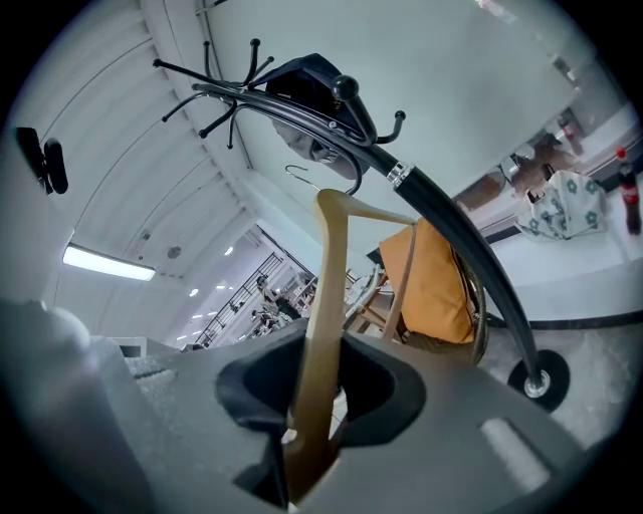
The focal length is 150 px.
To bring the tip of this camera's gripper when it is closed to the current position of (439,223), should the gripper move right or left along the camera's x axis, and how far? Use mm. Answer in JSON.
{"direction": "right", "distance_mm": 179}

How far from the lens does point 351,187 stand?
942 mm

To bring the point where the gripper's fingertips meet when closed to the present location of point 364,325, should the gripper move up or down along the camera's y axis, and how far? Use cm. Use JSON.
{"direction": "down", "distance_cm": 103.1}

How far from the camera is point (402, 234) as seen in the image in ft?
2.031

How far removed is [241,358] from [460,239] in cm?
28.1

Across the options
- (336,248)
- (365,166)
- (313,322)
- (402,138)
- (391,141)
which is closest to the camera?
(313,322)

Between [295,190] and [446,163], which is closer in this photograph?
[446,163]

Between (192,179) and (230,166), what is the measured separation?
530 mm

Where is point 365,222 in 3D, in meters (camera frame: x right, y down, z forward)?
(0.327, -0.262, 1.127)

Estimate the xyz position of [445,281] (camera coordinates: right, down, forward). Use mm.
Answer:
(441, 91, 454)

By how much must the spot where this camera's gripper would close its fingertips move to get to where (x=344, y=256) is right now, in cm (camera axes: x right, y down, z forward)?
(2.4, -5.3, 1.3)

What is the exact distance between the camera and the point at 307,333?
0.305 ft

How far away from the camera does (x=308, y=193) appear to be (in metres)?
1.379

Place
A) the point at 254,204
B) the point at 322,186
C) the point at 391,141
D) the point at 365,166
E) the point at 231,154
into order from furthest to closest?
the point at 254,204
the point at 231,154
the point at 322,186
the point at 365,166
the point at 391,141

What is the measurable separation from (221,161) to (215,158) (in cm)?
10.7

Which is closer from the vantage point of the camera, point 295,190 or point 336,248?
point 336,248

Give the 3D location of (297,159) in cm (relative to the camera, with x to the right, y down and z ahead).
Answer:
(-19.4, -76.4, 106.2)

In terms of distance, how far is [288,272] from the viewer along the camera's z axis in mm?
3953

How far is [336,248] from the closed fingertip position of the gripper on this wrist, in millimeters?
64

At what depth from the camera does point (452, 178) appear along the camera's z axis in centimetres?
46.1

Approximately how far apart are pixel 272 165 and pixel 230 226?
1817 mm

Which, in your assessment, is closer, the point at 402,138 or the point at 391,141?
the point at 391,141

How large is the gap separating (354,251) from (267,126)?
4.643 feet

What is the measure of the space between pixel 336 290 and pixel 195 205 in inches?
100.93

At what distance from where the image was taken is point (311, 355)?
0.282ft

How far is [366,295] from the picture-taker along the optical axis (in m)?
0.872

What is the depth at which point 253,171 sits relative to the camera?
1763 mm
